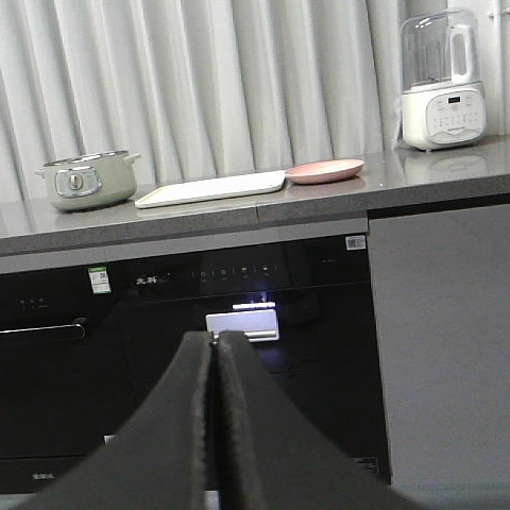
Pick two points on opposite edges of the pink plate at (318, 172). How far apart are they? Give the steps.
Real span ≈ 17.8 cm
Edge pixels: (286, 176), (362, 167)
Span in the image = sqrt((362 - 286)^2 + (176 - 167)^2) = 77 px
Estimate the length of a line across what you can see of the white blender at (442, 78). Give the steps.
Real span ≈ 21.1 cm
Edge pixels: (403, 83), (478, 75)
Span in the image = sqrt((478 - 403)^2 + (83 - 75)^2) = 75 px
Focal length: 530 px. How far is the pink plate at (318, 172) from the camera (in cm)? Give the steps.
Distance = focal length * real span / span in the image = 530 * 17.8 / 77 = 122.5 cm
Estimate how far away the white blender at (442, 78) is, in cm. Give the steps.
Distance = focal length * real span / span in the image = 530 * 21.1 / 75 = 149.1 cm
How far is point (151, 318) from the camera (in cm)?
123.8
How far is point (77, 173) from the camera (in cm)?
135.6
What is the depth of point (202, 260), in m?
1.179
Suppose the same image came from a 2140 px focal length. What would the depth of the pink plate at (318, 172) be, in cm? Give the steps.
Distance = focal length * real span / span in the image = 2140 * 17.8 / 77 = 494.7 cm
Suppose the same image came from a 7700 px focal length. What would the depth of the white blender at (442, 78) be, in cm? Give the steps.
Distance = focal length * real span / span in the image = 7700 * 21.1 / 75 = 2166.3 cm
